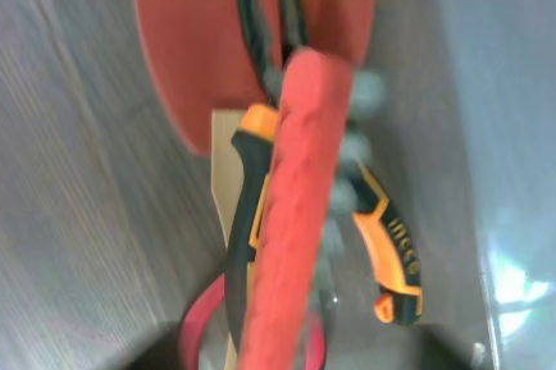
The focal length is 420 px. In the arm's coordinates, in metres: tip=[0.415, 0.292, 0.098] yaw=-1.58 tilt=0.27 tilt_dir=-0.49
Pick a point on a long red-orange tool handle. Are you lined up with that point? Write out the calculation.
Long red-orange tool handle: pixel (292, 219)
Going straight down, the gripper lands at: (277, 268)
Gap right in the picture ~ 0.005 m
Gap up in the picture ~ 0.018 m
Picture right, in the arm's axes = (cos(yaw), sin(yaw)) = (cos(-1.58), sin(-1.58)) = (-0.009, -1.000)
Picture up, in the arm's axes = (-sin(yaw), cos(yaw)) = (1.000, -0.009)
Move = gap right * picture right + gap up * picture up = 0.005 * (-0.009, -1.000) + 0.018 * (1.000, -0.009) = (0.018, -0.005) m
Target = tip + move = (0.415, 0.292) + (0.018, -0.005) = (0.433, 0.287) m
Length of the move = sqrt(0.018**2 + (-0.005)**2) = 0.019 m
Lined up (within 0.02 m)? 0.019 < 0.02, so yes
